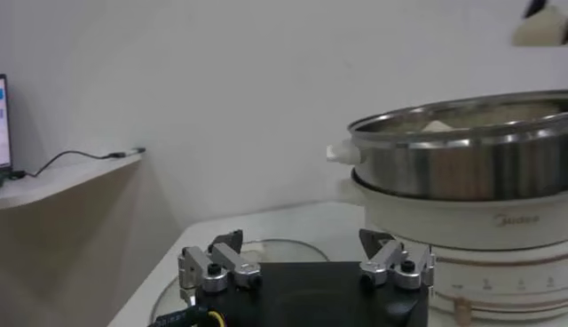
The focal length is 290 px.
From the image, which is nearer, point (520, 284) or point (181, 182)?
point (520, 284)

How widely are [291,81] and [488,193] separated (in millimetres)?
514

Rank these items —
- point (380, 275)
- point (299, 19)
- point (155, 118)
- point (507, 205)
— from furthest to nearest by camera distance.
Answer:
point (155, 118), point (299, 19), point (507, 205), point (380, 275)

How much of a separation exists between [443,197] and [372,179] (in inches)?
3.54

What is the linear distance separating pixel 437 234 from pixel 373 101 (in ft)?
1.496

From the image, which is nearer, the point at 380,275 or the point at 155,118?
the point at 380,275

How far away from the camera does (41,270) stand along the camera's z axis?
851 millimetres

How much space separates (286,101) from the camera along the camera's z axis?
71.0 centimetres

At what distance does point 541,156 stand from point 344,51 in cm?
50.3

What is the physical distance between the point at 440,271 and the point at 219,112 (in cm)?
58.1

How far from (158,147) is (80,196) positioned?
271 mm

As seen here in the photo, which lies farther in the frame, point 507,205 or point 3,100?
point 3,100

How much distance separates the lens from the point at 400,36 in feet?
2.175

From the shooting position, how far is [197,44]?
684 millimetres

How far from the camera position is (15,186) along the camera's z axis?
54.0cm

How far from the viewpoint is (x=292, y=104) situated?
71.1cm

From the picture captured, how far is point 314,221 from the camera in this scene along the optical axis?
0.660m

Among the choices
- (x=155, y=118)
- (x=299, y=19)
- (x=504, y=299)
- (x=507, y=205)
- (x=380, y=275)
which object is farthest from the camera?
(x=155, y=118)

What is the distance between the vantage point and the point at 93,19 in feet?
2.224

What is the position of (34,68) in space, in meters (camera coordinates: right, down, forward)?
(-0.622, -0.239, 0.710)

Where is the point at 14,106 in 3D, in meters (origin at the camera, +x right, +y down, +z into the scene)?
(-0.693, -0.153, 0.735)

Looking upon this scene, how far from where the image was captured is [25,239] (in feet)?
2.715

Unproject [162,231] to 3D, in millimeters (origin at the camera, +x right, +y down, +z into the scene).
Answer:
(-345, 181, 809)
